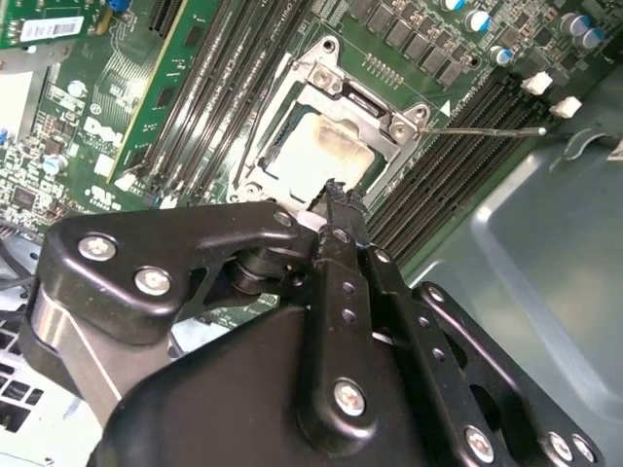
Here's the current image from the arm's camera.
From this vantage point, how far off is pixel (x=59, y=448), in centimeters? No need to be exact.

21 cm

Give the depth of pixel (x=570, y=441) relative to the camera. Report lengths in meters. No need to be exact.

0.08 m

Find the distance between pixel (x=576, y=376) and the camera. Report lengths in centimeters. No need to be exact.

13 cm

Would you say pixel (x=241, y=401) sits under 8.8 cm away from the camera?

yep

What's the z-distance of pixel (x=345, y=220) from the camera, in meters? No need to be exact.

0.14 m

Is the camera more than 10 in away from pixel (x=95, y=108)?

nope

